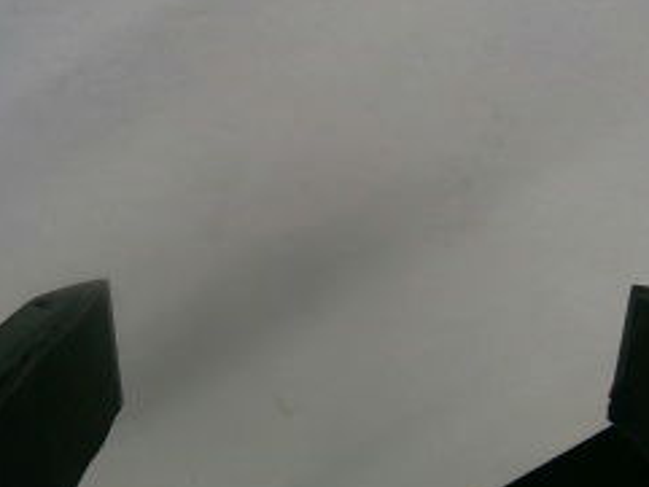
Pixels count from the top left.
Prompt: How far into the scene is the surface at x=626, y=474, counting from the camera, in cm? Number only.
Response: 18.6

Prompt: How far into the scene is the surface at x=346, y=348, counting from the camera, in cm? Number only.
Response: 16.9

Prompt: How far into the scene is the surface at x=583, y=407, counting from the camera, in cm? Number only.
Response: 17.9

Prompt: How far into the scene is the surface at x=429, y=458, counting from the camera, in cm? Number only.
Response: 17.8

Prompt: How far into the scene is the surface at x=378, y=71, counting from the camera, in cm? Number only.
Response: 15.7

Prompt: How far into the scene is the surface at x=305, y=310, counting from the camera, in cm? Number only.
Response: 16.6

